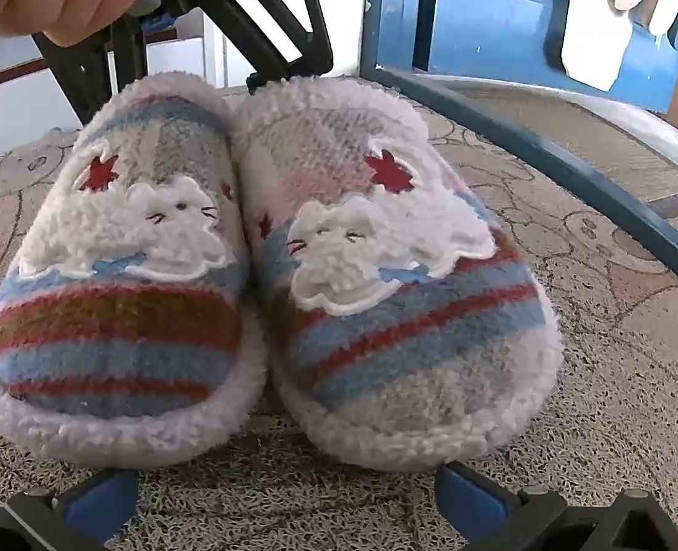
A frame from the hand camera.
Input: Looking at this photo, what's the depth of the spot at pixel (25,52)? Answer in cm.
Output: 47.1
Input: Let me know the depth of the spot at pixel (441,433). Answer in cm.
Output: 12.1
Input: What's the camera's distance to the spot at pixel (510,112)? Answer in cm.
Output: 74.8
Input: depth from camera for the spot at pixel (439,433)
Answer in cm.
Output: 12.1
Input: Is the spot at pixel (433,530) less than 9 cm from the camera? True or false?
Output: False
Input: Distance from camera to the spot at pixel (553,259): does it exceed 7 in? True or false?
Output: True
